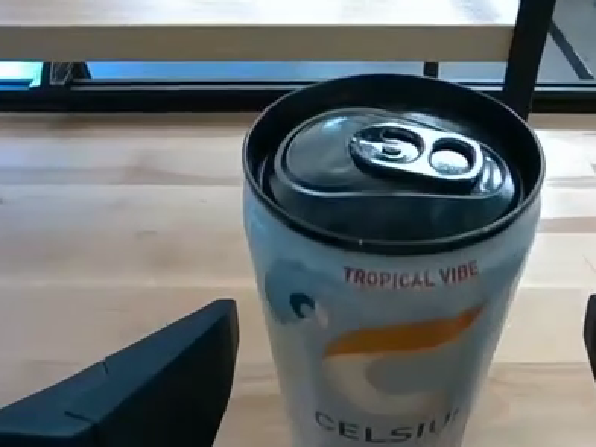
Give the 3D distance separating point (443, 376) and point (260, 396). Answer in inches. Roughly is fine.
Approx. 5 inches

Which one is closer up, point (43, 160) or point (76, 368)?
Point (76, 368)

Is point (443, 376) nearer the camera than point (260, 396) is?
Yes

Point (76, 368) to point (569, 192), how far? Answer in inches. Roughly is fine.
Approx. 12 inches

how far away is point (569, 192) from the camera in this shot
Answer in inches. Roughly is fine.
Approx. 12 inches

